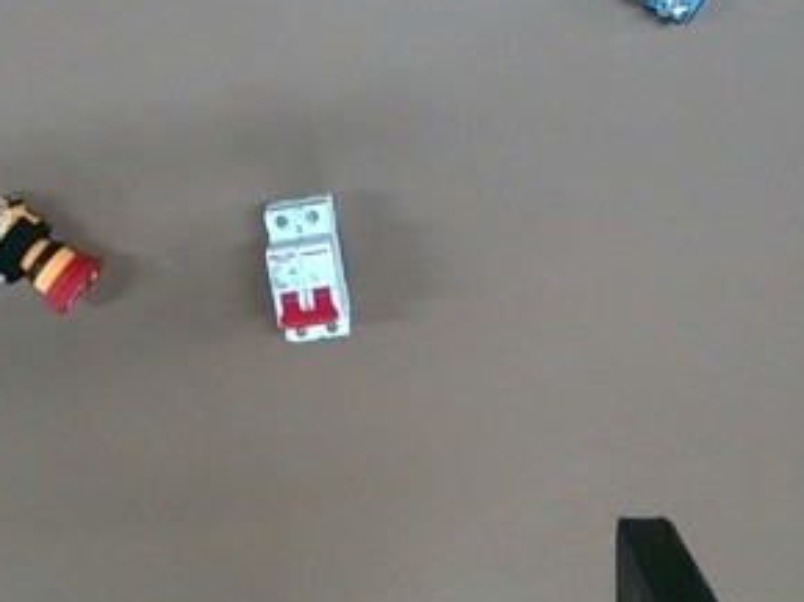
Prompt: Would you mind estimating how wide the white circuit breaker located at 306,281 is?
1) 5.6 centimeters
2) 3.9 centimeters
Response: 2

